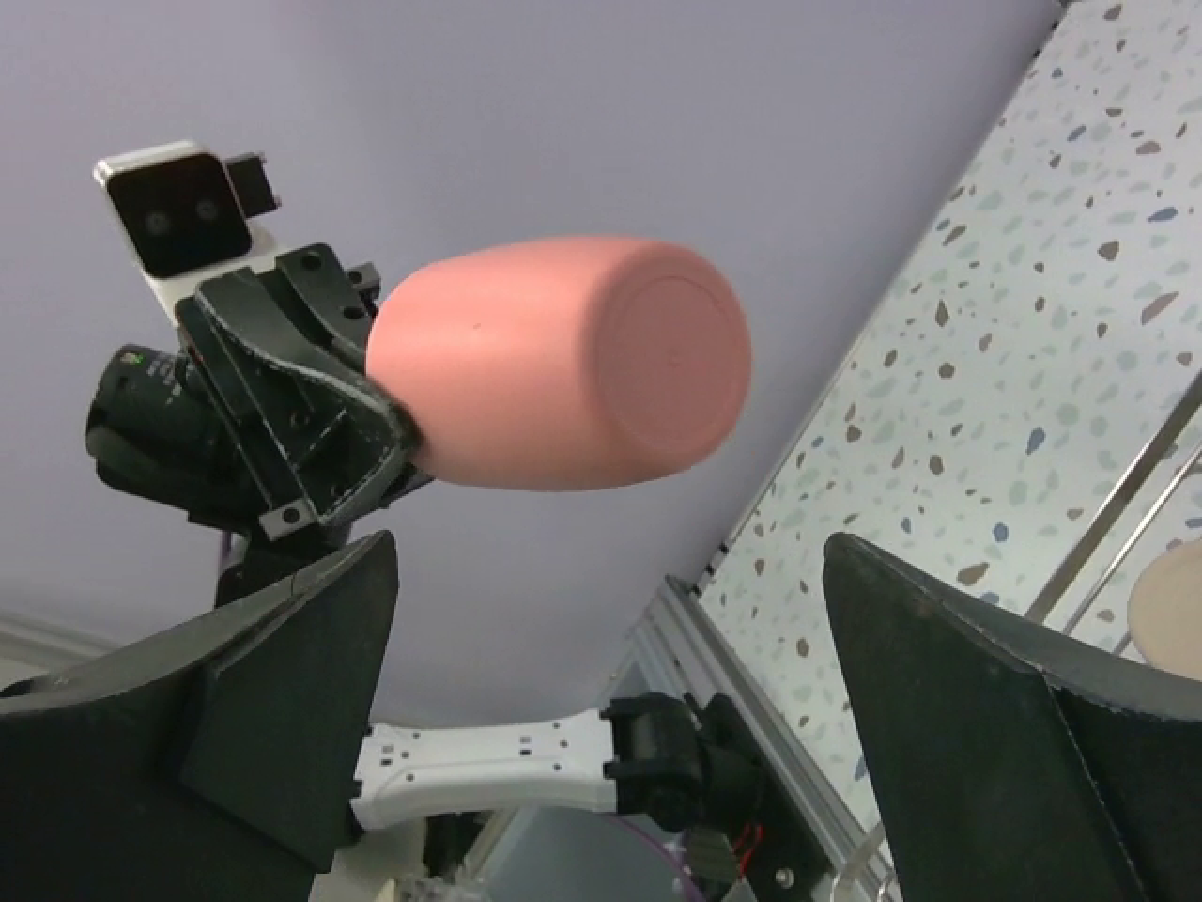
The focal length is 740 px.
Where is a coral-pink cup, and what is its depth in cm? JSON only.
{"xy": [556, 365], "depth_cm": 16.0}
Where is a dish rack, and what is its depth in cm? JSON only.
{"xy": [1124, 545], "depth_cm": 45.5}
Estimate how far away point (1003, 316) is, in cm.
61.5
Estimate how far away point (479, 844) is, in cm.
97.0
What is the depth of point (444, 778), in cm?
54.3
